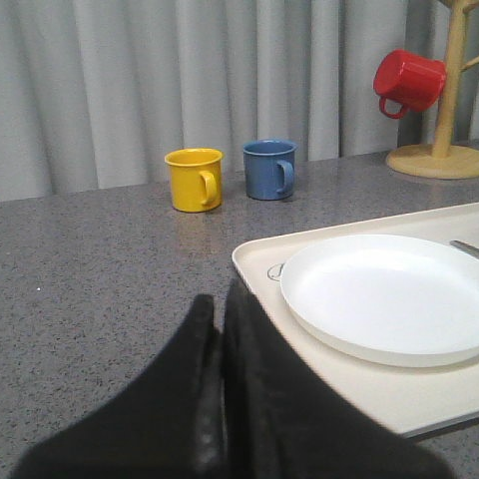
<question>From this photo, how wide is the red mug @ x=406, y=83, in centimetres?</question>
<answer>approx. 9.5 cm</answer>
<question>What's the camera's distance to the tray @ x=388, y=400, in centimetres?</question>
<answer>approx. 31.7 cm</answer>
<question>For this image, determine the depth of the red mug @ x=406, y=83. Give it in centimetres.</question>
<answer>approx. 67.3 cm</answer>
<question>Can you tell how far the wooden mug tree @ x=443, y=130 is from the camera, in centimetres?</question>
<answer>approx. 74.4 cm</answer>
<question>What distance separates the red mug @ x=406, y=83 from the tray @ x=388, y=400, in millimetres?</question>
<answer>approx. 487 mm</answer>
